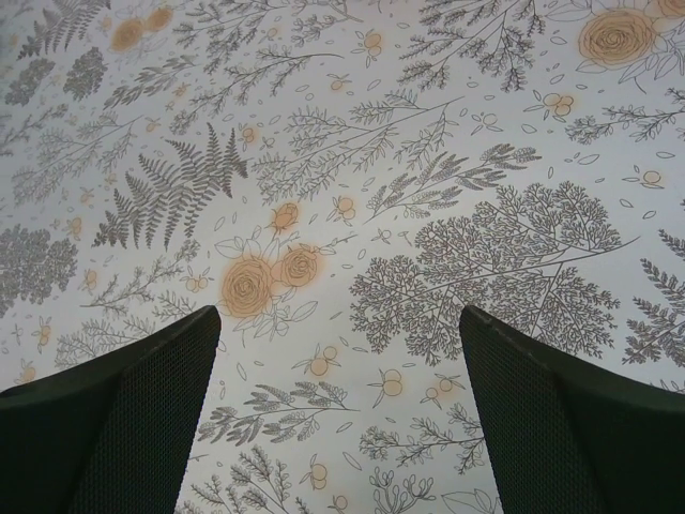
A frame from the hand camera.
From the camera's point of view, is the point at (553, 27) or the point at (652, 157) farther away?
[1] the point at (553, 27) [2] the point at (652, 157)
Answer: 1
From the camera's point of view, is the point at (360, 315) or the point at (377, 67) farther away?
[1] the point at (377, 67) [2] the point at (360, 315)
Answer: 1
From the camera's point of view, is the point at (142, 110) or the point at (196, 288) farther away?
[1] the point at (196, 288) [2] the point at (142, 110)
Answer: 2
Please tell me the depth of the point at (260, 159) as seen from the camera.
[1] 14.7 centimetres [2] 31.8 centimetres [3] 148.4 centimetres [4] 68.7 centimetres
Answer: 2
